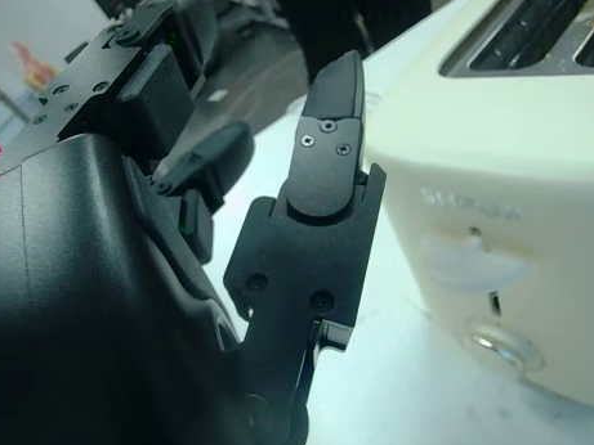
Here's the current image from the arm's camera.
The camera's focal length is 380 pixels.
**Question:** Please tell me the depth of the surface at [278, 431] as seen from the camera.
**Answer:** 6.1 cm

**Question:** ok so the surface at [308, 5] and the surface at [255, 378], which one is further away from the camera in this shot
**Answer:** The surface at [308, 5]

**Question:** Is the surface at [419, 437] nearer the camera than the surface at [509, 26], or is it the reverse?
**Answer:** The surface at [509, 26]

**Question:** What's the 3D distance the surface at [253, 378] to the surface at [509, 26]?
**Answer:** 18.6 cm

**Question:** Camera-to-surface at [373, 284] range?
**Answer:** 29.2 cm

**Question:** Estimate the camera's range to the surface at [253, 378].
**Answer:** 6.4 cm

